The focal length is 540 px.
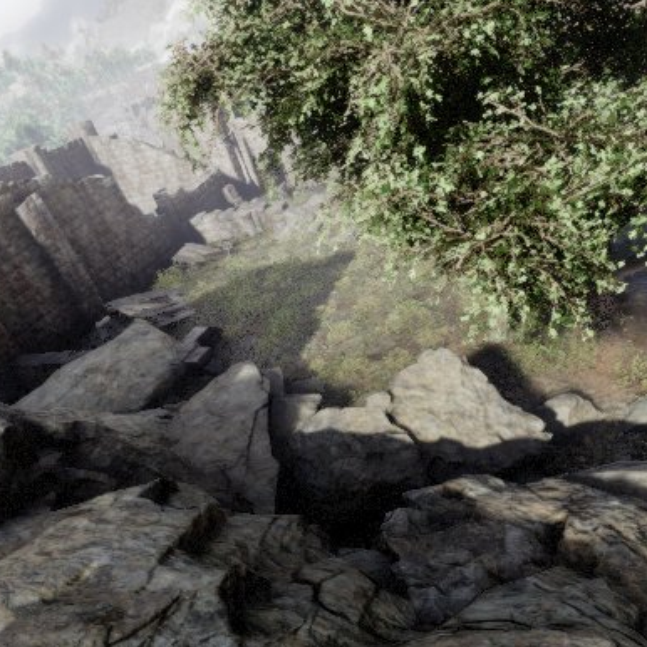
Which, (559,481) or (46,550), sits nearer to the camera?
(46,550)

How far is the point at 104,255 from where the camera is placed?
29303 millimetres

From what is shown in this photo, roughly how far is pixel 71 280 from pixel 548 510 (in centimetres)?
2604

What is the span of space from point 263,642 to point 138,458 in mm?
6537

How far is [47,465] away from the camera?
8.88 meters

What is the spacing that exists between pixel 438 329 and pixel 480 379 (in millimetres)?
6030

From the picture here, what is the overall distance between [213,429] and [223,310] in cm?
1167

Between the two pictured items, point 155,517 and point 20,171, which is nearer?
point 155,517

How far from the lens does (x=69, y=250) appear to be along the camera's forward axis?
27.0m

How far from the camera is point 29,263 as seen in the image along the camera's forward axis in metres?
25.6

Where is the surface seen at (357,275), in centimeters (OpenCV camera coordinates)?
(145, -188, 2205)

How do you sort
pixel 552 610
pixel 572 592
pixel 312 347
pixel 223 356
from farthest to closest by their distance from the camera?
pixel 223 356 → pixel 312 347 → pixel 572 592 → pixel 552 610

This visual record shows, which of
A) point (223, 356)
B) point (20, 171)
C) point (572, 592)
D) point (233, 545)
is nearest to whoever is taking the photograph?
point (572, 592)

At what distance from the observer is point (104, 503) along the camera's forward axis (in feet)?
22.3

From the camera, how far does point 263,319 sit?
21740mm

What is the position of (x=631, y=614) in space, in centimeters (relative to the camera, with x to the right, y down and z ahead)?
(246, 232, 399)

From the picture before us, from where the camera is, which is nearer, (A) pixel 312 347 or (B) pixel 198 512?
(B) pixel 198 512

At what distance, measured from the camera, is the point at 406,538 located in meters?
5.90

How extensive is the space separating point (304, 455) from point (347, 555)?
5125 millimetres

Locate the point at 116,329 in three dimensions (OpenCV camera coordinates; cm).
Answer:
(-950, 36, 2544)

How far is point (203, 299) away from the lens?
1026 inches

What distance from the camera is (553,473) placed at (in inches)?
405

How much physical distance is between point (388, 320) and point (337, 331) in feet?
5.79
